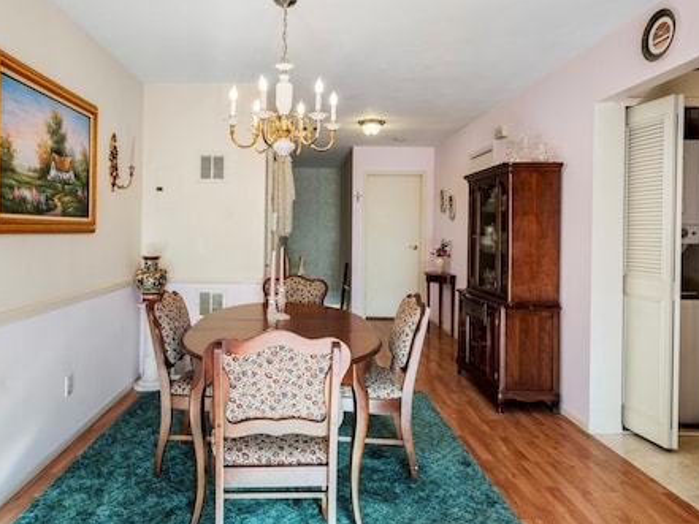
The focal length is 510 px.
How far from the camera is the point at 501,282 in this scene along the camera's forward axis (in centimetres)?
396

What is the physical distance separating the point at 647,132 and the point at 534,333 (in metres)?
1.49

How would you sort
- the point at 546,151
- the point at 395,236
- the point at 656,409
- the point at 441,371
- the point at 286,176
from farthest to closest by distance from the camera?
the point at 395,236 → the point at 286,176 → the point at 441,371 → the point at 546,151 → the point at 656,409

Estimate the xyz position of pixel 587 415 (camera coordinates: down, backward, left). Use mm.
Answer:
(974, -3563, -1498)

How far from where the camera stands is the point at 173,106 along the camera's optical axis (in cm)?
407

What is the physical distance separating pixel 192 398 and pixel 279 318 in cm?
77

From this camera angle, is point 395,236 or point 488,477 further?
point 395,236

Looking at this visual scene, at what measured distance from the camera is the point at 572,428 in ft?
11.9

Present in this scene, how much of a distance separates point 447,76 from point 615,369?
2.35 m

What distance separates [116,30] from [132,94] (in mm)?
936

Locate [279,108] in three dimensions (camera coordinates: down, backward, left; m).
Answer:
(-0.81, -2.62, 0.37)

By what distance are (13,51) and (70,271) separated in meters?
1.23

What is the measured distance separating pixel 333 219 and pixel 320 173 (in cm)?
87

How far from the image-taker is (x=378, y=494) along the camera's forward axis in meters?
2.51

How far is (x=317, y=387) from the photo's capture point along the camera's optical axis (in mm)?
1863

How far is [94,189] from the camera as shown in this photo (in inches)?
120

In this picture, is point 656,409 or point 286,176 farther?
point 286,176

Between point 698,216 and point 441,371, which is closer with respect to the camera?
point 698,216

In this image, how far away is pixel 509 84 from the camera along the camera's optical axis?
430cm

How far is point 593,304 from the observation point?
3.53 metres

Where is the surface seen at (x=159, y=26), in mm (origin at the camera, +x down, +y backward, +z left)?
(-1389, -2839, 1117)

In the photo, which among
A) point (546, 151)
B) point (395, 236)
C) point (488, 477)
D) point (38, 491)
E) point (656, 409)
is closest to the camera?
point (38, 491)

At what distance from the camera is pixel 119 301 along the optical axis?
3.61 m
